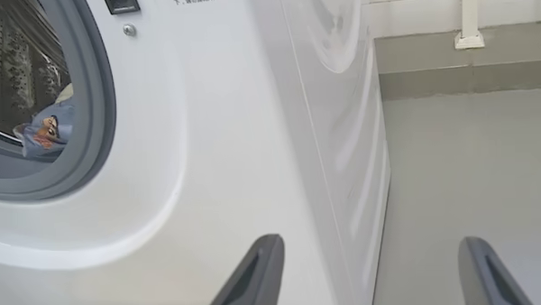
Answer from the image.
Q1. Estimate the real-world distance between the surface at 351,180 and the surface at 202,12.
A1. ~0.260 m.

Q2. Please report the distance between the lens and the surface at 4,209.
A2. ~0.488 m.

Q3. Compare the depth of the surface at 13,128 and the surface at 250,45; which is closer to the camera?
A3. The surface at 250,45.

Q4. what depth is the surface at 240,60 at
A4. ~0.291 m.

